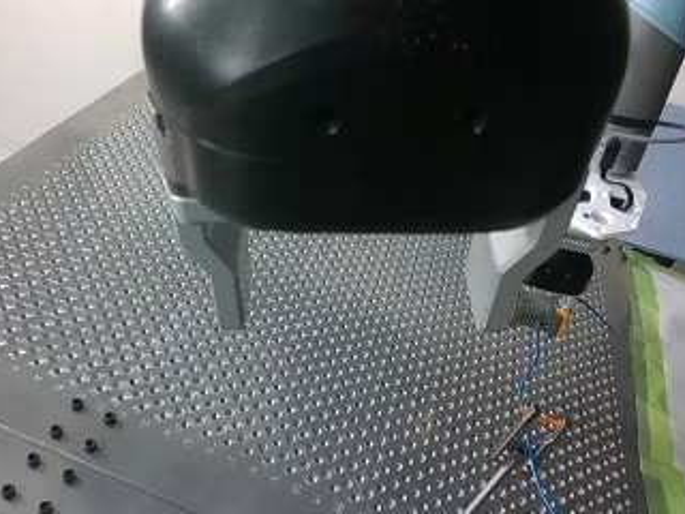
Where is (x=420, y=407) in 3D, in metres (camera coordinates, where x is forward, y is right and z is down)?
(0.659, 0.079, 0.153)

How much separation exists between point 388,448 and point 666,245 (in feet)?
2.357

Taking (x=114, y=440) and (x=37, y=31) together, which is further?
(x=37, y=31)

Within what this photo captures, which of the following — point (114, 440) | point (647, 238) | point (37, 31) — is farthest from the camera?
point (37, 31)

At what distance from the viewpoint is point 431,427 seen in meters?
0.643

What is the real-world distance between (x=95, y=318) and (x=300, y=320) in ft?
0.693

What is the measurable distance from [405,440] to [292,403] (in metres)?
0.114

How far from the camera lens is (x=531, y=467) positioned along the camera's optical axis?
61.7 cm

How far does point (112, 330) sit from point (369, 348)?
26.6cm

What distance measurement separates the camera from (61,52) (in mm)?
1693

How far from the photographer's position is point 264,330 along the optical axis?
674mm

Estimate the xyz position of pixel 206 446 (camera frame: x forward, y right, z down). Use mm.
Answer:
(547, -116, 162)

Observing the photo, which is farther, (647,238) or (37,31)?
(37,31)

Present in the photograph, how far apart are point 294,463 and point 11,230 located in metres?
0.384

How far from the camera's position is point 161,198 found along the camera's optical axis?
0.793 m

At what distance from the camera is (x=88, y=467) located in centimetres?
49.8

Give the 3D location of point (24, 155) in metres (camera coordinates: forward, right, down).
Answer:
(0.773, -0.381, -0.122)

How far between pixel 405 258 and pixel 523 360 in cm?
19.6

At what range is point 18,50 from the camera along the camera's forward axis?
172.9cm

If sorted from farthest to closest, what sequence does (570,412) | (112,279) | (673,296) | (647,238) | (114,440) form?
(647,238), (673,296), (570,412), (112,279), (114,440)

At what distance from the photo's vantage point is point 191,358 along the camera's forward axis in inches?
24.20

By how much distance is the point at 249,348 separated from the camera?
0.648 m

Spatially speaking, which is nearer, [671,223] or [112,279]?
[112,279]
